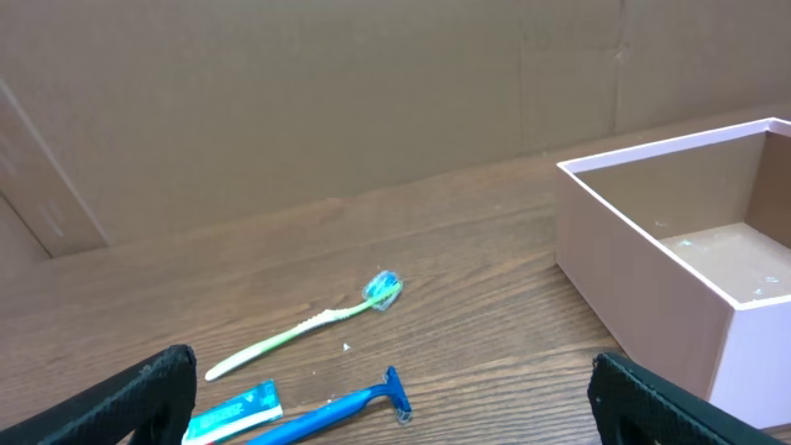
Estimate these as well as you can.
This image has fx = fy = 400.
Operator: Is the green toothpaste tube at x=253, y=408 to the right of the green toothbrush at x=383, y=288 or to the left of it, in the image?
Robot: left
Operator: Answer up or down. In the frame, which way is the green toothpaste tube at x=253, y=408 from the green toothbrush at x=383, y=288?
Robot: down
